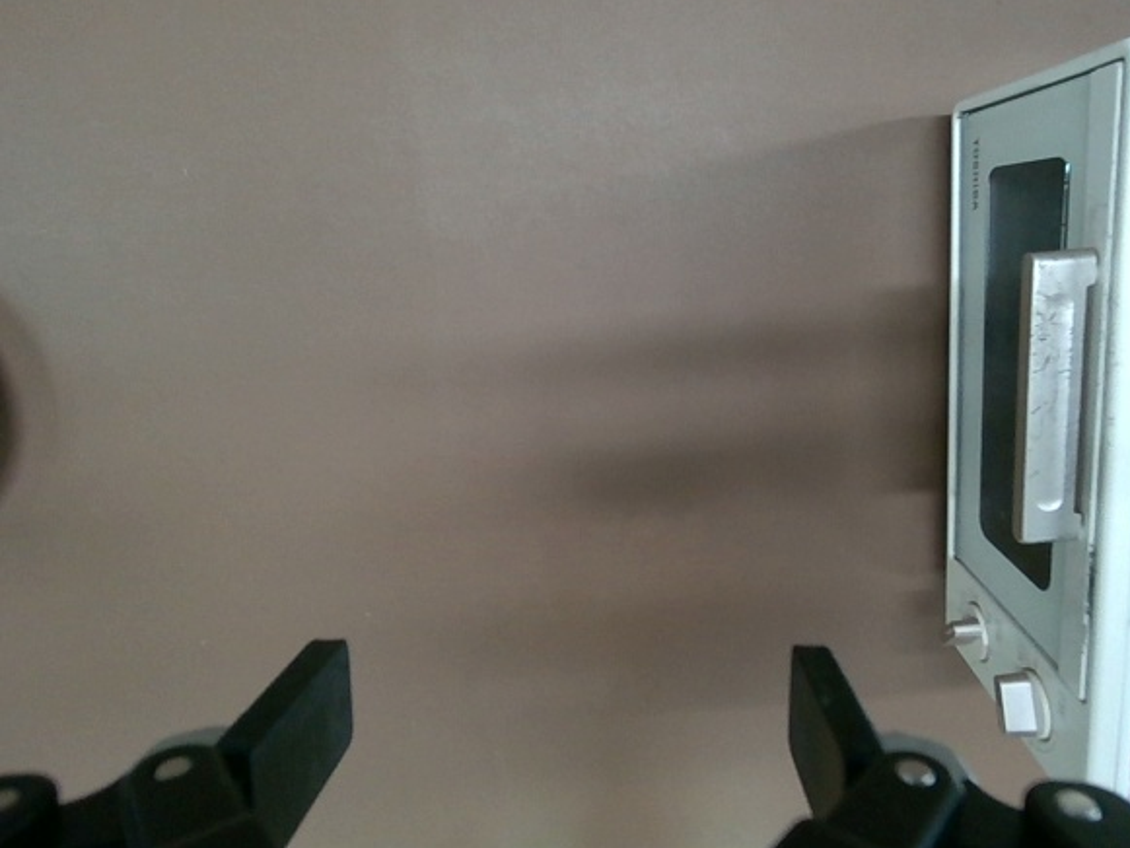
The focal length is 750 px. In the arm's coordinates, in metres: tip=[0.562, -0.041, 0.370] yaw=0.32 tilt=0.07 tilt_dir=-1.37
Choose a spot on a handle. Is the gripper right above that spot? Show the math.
Handle: pixel (1057, 397)
Spot straight below the gripper: (624, 357)
Error right in the image ≈ 0.199 m
Error up in the image ≈ 0.008 m (as if seen from straight overhead; perspective puts the point's pixel below the landing spot)
Image right, in the arm's axes = (cos(yaw), sin(yaw)) = (cos(0.32), sin(0.32)) = (0.949, 0.315)
Image up, in the arm's axes = (-sin(yaw), cos(yaw)) = (-0.315, 0.949)
Move = error right × image right + error up × image up = 0.199 × (0.949, 0.315) + 0.008 × (-0.315, 0.949) = (0.186, 0.070) m
New position = tip + move = (0.562, -0.041) + (0.186, 0.070) = (0.748, 0.029) m
Length of the move = √(0.186² + 0.070²) = 0.199 m
Lined up (within 0.02 m)? 0.199 ≥ 0.02, so no
